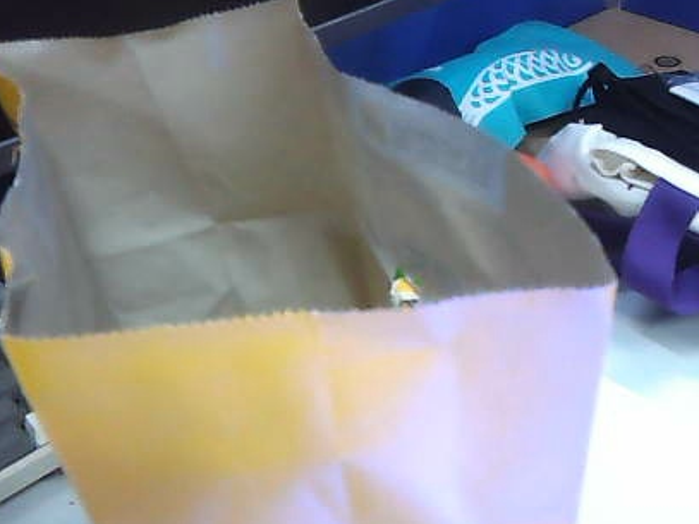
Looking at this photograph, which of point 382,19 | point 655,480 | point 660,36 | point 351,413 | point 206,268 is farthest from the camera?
point 660,36

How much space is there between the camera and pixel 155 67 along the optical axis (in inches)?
8.96

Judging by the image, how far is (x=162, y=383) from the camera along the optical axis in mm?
127

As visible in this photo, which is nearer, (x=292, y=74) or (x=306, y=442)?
(x=306, y=442)

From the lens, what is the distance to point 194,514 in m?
0.147

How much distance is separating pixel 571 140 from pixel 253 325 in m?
0.470

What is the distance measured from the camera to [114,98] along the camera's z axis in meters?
0.232

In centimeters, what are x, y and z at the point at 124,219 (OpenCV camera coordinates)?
(-7.0, -1.3, 25.2)

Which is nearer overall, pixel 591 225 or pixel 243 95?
pixel 243 95

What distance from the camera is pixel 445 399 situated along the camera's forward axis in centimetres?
13.3

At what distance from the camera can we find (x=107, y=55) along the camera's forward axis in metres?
0.226

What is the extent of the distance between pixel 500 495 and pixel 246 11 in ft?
0.477

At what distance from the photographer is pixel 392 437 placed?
5.43 inches

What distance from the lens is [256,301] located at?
27.3 centimetres

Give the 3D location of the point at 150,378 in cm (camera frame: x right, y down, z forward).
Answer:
(-3.2, 1.9, 12.7)

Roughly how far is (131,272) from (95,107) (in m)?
0.055

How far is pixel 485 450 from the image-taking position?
143 mm

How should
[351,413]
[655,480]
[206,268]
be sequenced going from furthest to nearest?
[655,480] → [206,268] → [351,413]

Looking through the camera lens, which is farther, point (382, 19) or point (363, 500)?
point (382, 19)

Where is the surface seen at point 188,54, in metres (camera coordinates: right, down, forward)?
(-0.044, -0.057, 0.225)

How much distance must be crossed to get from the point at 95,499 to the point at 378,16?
0.416 meters

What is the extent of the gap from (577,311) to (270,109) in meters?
0.135

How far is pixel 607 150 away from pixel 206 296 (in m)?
0.344
